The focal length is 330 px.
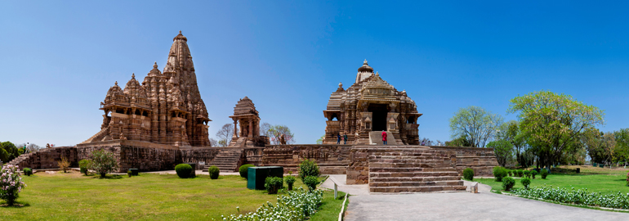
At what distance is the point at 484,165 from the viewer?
20.9 metres

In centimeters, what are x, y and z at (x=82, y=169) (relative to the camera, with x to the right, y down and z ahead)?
(-1343, 342, 1886)

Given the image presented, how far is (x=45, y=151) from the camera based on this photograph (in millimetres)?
22531

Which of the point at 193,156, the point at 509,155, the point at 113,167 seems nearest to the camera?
the point at 113,167

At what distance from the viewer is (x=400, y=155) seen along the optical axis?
14555 millimetres

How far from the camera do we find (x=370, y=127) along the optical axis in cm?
2239

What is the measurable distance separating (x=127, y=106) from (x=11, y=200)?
26.4 m

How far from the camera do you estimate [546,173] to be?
21.0 metres

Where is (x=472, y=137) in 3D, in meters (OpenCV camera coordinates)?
(21.31, 3.69, 44.00)

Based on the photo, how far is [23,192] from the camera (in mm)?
10641

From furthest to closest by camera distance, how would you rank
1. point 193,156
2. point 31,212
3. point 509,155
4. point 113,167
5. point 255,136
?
point 509,155 → point 255,136 → point 193,156 → point 113,167 → point 31,212

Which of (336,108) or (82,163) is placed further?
(336,108)

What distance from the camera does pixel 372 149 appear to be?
49.0 feet

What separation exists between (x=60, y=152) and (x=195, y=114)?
18.2m

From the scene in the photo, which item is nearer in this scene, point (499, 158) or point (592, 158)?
point (499, 158)

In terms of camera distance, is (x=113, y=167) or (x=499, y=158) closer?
(x=113, y=167)

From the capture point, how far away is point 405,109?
2814cm

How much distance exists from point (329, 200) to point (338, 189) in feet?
9.38

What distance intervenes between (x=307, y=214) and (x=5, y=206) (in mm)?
7513

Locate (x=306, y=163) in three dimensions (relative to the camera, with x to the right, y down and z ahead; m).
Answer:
(-0.35, 2.39, 14.78)

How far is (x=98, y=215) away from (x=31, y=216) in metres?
1.34

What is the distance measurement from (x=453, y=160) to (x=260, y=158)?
12.7 m

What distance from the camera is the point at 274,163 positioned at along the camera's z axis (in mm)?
21141
